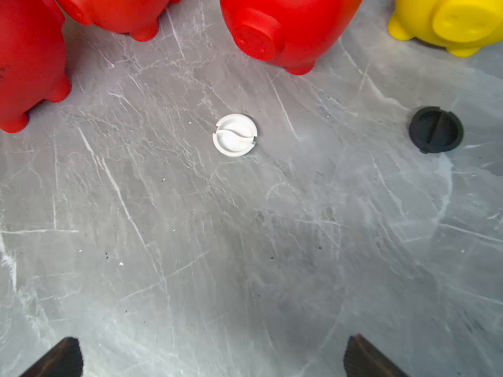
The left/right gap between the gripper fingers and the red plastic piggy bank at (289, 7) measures 2 inches right.
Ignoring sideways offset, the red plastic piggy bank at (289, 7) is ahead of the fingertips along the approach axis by 5 inches.
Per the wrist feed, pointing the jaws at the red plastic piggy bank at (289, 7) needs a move up.
